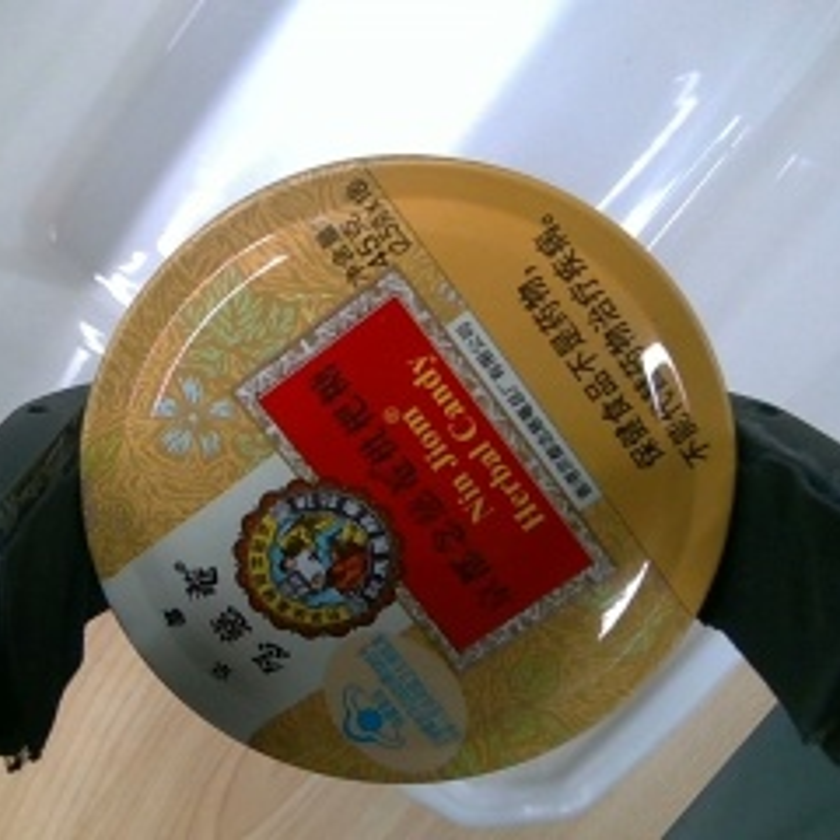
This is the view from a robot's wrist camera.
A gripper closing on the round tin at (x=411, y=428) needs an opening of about 6 cm.
